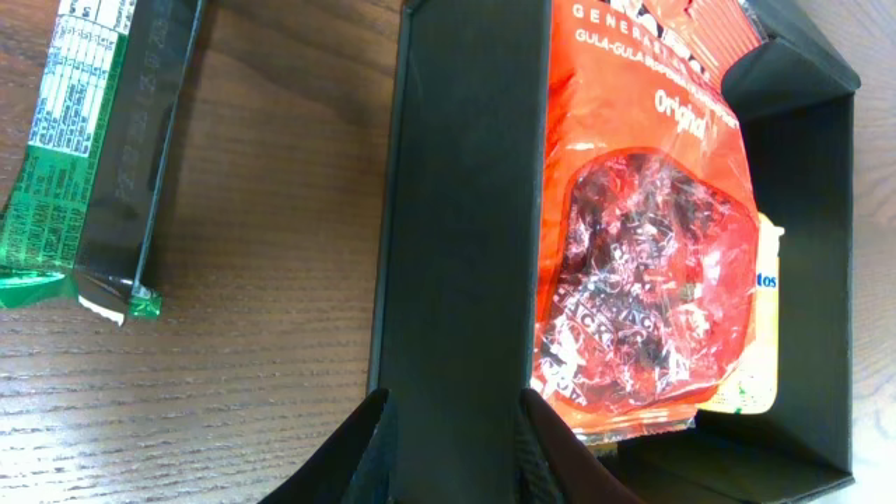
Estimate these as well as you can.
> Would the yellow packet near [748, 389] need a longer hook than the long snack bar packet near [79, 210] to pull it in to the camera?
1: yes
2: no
1: yes
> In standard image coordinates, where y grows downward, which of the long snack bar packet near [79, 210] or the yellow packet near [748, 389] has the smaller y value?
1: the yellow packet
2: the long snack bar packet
2: the long snack bar packet
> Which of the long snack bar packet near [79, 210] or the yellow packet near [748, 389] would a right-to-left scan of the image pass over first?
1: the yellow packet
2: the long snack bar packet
1: the yellow packet
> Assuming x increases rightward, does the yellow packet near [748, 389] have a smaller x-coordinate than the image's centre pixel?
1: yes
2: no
2: no
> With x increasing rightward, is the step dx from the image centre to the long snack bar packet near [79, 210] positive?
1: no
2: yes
1: no
